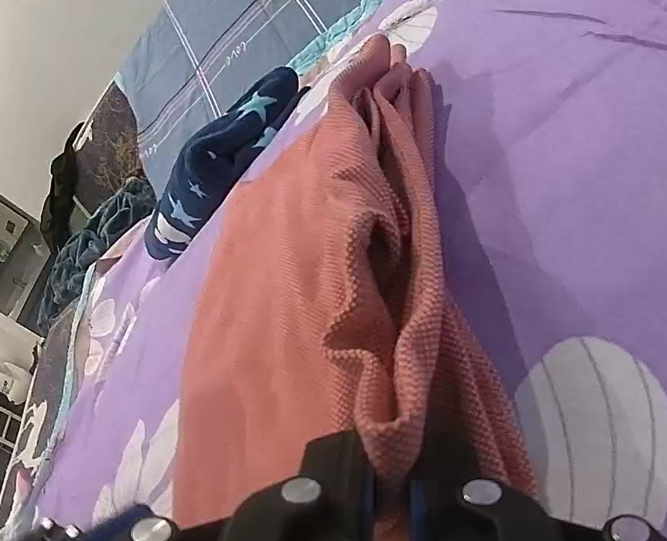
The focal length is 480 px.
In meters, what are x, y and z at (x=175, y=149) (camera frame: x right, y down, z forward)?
(-0.389, -0.293, 1.111)

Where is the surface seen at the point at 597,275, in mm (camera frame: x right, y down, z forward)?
(71, 1, 116)

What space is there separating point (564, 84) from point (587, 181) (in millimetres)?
51

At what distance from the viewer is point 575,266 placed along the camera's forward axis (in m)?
0.12

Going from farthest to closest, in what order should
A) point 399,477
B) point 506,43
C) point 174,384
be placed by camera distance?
1. point 174,384
2. point 506,43
3. point 399,477

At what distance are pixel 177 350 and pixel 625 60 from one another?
1.241 ft

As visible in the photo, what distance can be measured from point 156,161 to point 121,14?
57.1 cm

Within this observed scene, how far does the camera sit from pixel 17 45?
1.32 metres

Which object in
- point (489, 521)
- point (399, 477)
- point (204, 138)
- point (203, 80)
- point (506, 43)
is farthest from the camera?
point (203, 80)

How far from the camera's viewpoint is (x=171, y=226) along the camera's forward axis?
26.17 inches

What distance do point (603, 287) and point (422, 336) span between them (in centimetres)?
5.1

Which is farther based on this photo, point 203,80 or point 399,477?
point 203,80

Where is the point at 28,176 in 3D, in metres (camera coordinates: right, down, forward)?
(-1.328, -0.403, 1.755)

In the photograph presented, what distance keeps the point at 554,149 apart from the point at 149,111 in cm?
124.4

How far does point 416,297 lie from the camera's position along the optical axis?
0.12 m

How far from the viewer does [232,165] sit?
524 millimetres

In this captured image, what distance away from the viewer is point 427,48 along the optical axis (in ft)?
0.93

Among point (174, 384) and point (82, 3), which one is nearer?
point (174, 384)

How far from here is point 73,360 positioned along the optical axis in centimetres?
89.8

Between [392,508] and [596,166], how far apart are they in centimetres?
11.3

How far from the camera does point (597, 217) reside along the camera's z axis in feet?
0.40

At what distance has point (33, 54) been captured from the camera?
4.434 ft

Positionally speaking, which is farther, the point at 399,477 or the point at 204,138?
the point at 204,138
